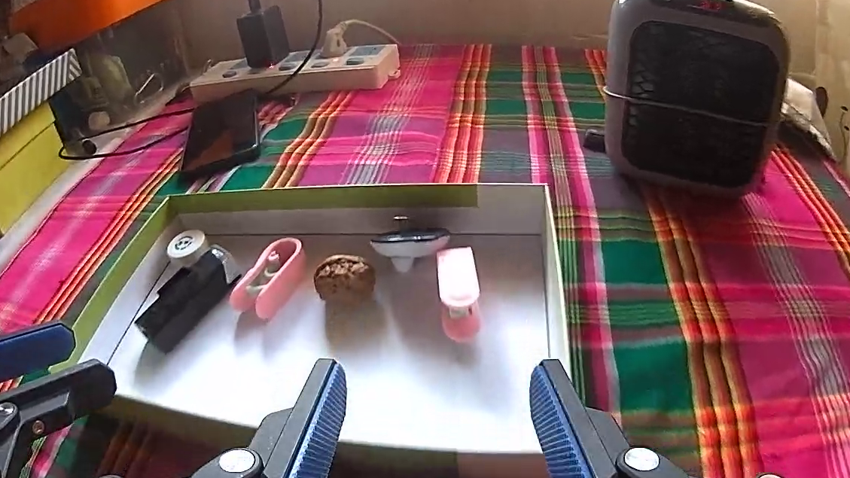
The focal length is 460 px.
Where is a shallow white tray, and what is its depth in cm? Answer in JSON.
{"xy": [554, 277], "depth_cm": 20.1}
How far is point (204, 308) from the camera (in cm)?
23.0
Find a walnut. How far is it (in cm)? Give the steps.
Location: (345, 277)
Edges: (313, 275), (375, 284)
Size in the image = √((375 - 313)² + (284 - 275)²) = 63 px
Physical size ≈ 3.1 cm
Distance = focal length × physical size / size in the image = 460 × 3.1 / 63 = 22.6 cm
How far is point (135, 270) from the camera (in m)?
0.239
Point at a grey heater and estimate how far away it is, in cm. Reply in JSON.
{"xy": [693, 89], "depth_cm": 23.0}
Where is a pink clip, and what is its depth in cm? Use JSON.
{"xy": [268, 277], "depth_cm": 23.9}
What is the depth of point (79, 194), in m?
0.369
